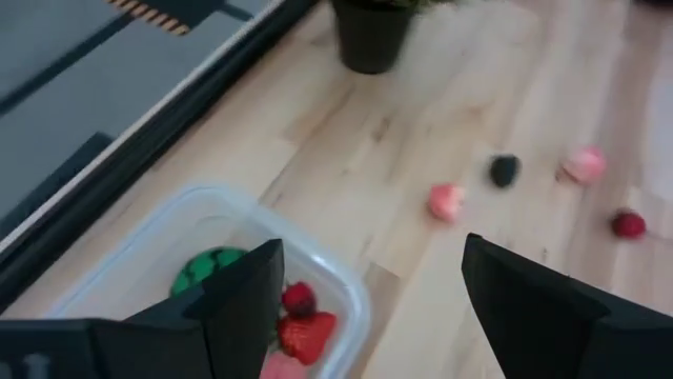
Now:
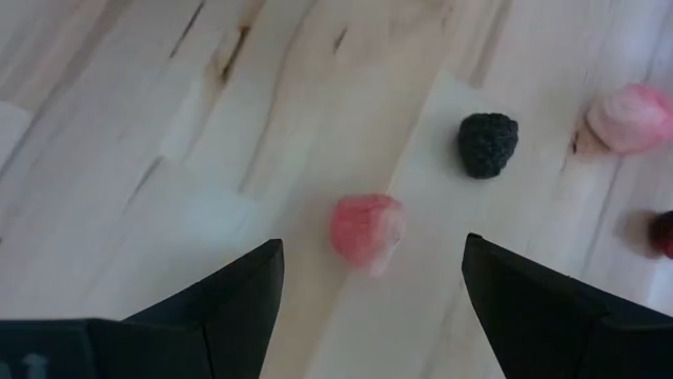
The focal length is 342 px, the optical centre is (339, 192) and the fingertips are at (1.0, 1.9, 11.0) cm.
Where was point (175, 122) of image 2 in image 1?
[355, 155]
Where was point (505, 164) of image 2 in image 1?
[517, 181]
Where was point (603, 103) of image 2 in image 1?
[568, 156]
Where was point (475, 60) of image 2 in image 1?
[498, 137]
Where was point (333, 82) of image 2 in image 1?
[427, 145]
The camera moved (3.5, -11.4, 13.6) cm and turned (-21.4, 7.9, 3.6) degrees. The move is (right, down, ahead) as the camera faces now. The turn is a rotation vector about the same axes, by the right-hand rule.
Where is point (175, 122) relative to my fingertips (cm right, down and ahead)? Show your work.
Match in image 1: (355, 155)
Lens distortion: small
With the camera's turn undone = (355, 155) rotated by (21.4, -7.9, -3.6) degrees = (299, 13)
Disparity in x = 299 - 175 = 124 px
Pixels from centre = 299 - 339 = -40 px
Depth = (focal length * move right - pixels from centre * move ahead) / disparity = (342 * 3.5 - (-40) * 13.6) / 124 = (1197 - (-544)) / 124 = 1741 / 124 = 14.0 cm
Right of the camera = (x - centre x) * depth / focal length = (175 - 339) * 14.0 / 342 = -6.7 cm
Down from the camera = (y - centre y) * depth / focal length = (122 - 192) * 14.0 / 342 = -2.9 cm
Offset = (right, down, depth) - fingertips = (-6.7, -2.9, 14.0) - (1.0, 1.9, 11.0) = (-7.7, -4.8, 3.0) cm
Between the fingers? no
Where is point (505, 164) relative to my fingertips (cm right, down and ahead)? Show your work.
Match in image 1: (517, 181)
Lens distortion: small
With the camera's turn undone = (517, 181) rotated by (21.4, -7.9, -3.6) degrees = (468, 40)
Disparity in y = 40 - 164 = -124 px
Pixels from centre = 40 - 192 = -152 px
Depth = (focal length * move down - pixels from centre * move ahead) / disparity = (342 * (-11.4) - (-152) * 13.6) / (-124) = (-3898.8 - (-2067.2)) / (-124) = -1831.6 / (-124) = 14.8 cm
Right of the camera = (x - centre x) * depth / focal length = (505 - 339) * 14.8 / 342 = 7.2 cm
Down from the camera = (y - centre y) * depth / focal length = (164 - 192) * 14.8 / 342 = -1.2 cm
Offset = (right, down, depth) - fingertips = (7.2, -1.2, 14.8) - (1.0, 1.9, 11.0) = (6.2, -3.1, 3.8) cm
Between the fingers? no
